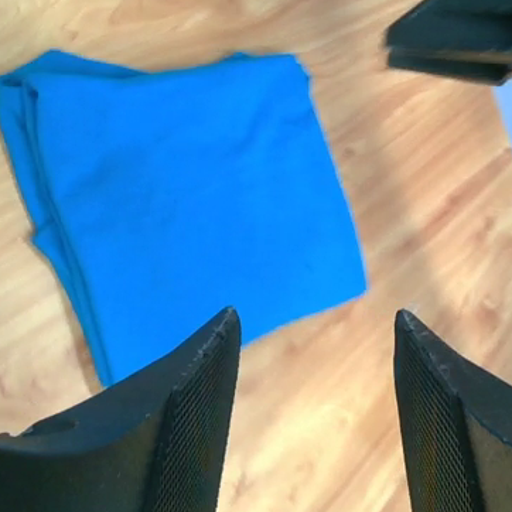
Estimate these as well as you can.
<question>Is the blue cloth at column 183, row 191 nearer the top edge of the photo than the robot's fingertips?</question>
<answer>Yes</answer>
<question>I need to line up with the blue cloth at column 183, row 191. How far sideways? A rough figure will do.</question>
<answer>Left 9 centimeters</answer>
